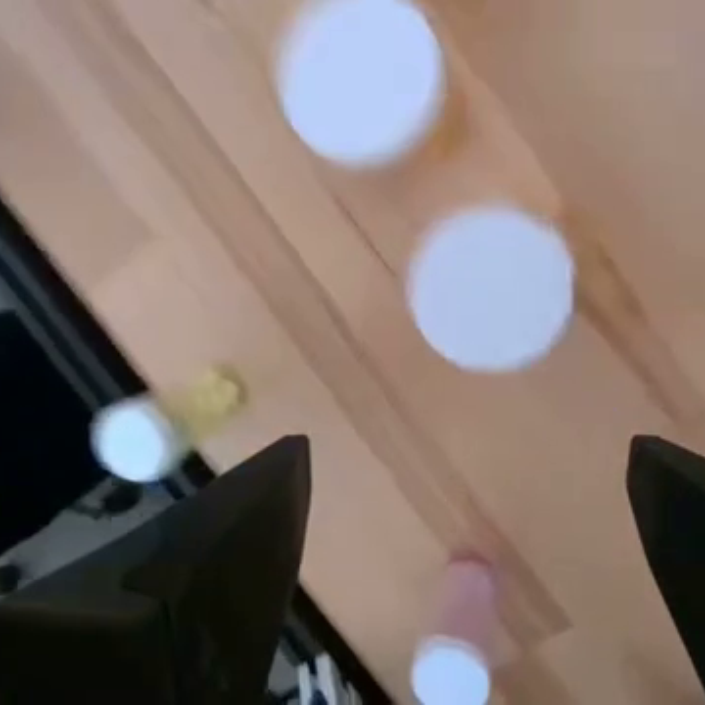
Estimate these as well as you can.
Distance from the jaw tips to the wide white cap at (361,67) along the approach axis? 8.5 centimetres
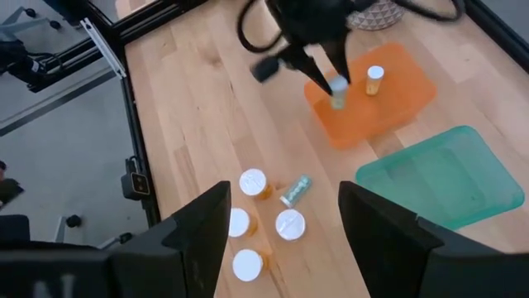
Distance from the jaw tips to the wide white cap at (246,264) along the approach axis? 22.2 centimetres
